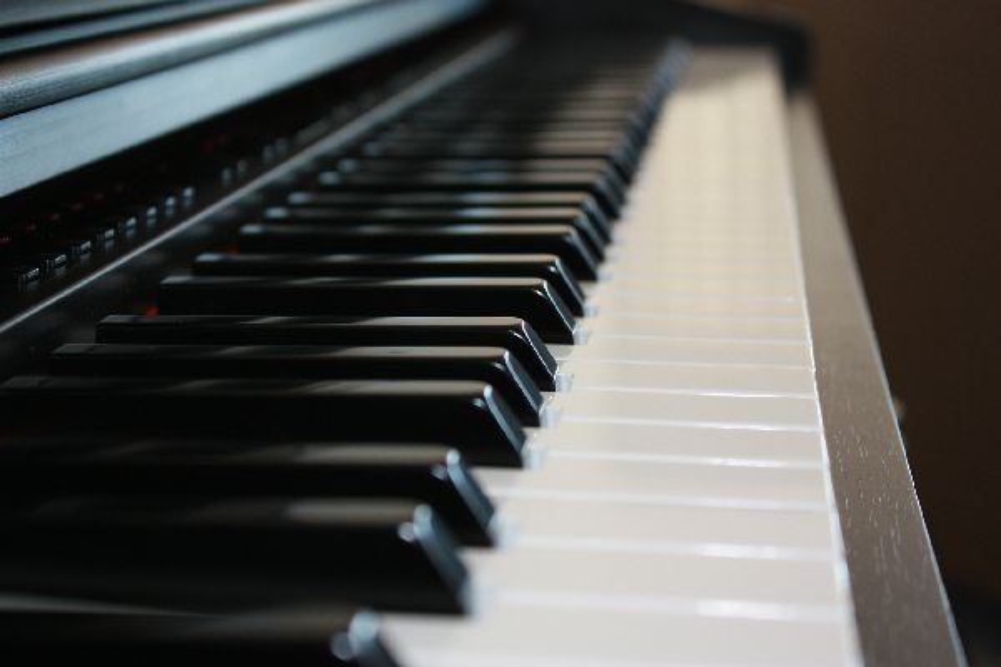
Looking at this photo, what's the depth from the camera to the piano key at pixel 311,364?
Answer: Roughly 37.2 centimetres from the viewpoint.
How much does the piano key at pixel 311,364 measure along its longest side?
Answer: around 9.3 centimetres
